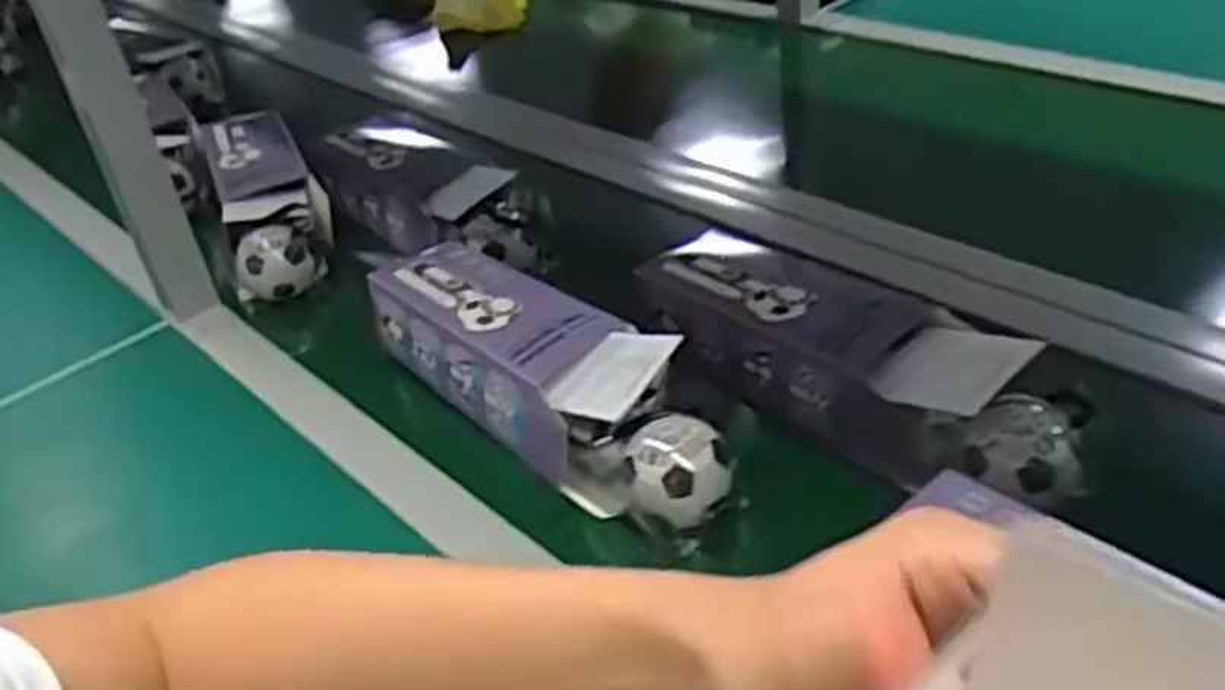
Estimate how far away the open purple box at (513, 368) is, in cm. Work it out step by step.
Endpoints: (367, 279), (639, 401)
Real size ≈ 20.7 cm
Size in pixels = √((639 − 367)² + (401 − 279)²) = 298 px
Focal length ≈ 1040 px
Distance from the camera = focal length × real size / size in pixels = 1040 × 20.7 / 298 = 72.2 cm
